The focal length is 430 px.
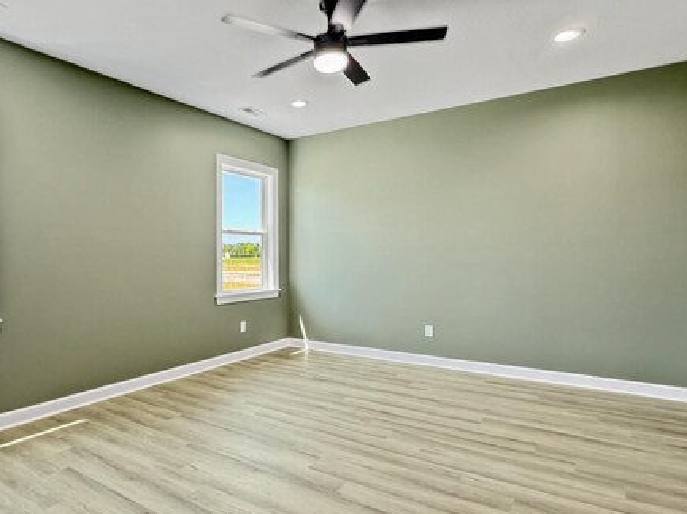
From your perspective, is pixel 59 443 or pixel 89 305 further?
pixel 89 305

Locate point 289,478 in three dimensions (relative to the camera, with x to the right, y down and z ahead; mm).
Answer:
(-305, 1215, 2331)

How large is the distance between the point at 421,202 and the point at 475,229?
2.11 ft

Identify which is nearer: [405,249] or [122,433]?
[122,433]

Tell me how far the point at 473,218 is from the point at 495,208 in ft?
0.74

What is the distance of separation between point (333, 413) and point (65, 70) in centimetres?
341

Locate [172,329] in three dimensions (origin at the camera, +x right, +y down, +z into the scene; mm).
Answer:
(-1696, 714, 4081)

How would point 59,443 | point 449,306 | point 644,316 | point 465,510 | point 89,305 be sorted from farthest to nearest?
point 449,306, point 644,316, point 89,305, point 59,443, point 465,510

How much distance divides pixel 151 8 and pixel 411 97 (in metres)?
2.54

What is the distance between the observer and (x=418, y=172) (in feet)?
16.2

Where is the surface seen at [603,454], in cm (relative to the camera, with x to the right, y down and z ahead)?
(154, 120, 281)

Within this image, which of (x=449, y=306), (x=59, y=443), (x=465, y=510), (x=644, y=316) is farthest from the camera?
(x=449, y=306)

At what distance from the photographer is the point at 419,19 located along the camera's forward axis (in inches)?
114

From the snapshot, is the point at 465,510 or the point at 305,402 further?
the point at 305,402

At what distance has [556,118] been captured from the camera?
14.1 ft

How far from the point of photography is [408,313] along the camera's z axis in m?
4.96

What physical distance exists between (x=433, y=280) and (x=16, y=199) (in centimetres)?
390

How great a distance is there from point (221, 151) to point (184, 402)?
268 centimetres

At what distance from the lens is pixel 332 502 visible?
213cm

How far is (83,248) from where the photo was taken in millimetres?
3311

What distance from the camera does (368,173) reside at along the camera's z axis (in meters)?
5.20

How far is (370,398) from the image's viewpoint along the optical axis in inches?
146

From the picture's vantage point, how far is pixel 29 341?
2930mm
